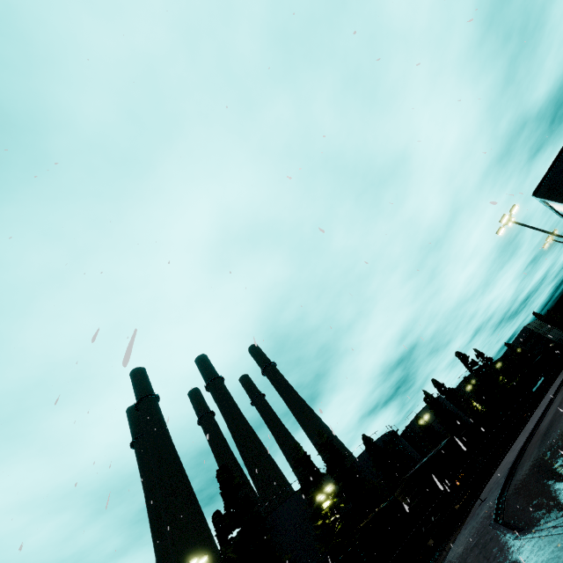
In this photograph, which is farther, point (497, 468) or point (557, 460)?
point (497, 468)

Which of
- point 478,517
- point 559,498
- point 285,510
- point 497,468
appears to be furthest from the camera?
point 285,510

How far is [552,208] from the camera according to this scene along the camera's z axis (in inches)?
815

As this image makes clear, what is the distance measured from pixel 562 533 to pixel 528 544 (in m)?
2.30

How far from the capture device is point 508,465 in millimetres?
25406

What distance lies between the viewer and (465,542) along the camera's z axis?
58.0 ft

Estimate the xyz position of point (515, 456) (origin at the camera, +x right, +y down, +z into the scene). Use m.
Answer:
(21.49, 16.07, 25.91)

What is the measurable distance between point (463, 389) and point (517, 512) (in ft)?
245

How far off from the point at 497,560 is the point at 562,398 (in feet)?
96.8

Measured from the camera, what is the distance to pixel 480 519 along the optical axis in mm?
18891

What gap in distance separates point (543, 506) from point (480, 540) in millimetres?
5294

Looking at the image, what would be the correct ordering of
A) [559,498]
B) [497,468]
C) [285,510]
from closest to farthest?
[559,498], [497,468], [285,510]

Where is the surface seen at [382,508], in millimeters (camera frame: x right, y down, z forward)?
(10052, 22607, 28094)

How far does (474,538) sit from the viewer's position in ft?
53.5

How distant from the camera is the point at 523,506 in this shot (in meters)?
14.1

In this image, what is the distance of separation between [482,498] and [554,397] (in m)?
21.9

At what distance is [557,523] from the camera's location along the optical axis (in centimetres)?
841

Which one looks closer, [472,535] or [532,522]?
[532,522]

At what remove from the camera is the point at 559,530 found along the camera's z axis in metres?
7.96

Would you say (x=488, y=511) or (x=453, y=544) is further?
(x=453, y=544)

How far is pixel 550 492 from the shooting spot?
12.2 metres

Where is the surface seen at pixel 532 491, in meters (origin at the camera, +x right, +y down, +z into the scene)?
(13.09, 10.94, 14.67)

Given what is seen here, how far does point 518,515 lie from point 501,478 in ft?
41.4
